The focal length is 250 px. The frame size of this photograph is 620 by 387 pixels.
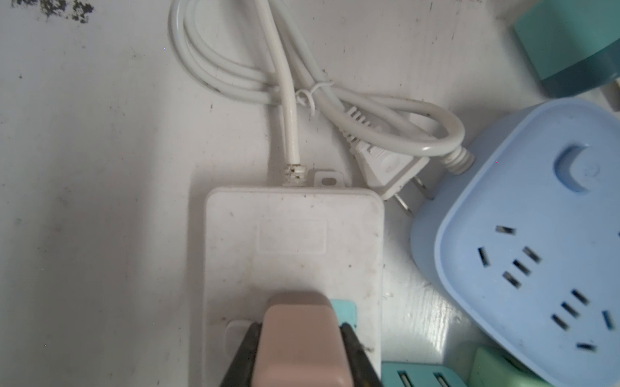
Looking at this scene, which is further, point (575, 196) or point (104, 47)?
point (104, 47)

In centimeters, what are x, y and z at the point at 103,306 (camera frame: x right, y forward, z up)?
(-11.7, 13.7, -6.0)

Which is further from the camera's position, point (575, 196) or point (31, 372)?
point (31, 372)

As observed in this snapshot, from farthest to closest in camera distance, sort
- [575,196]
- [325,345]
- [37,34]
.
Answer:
1. [37,34]
2. [575,196]
3. [325,345]

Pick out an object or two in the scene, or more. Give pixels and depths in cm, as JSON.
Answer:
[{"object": "pale-blue rounded cube socket block", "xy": [546, 244], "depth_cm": 10.9}, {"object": "dusty-pink rounded plastic plug", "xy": [303, 359], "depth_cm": 6.6}, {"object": "teal socket panel", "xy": [344, 309], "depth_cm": 10.7}, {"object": "long white plastic power strip", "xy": [292, 240], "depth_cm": 10.7}]

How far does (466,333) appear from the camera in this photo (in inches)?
5.44

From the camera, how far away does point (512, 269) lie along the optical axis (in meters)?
0.109

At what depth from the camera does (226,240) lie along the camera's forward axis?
10.6 centimetres

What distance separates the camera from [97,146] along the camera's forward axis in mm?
135

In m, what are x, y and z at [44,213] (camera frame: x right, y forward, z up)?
(-0.151, 0.135, -0.011)

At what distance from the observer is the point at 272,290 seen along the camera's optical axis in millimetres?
107

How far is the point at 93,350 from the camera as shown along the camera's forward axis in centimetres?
13.7

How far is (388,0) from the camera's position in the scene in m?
0.136

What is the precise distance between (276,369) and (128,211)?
12.3cm

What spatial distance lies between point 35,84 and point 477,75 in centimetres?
24.4

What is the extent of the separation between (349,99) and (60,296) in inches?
7.44

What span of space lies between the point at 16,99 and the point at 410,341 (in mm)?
253

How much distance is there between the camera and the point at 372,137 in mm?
103
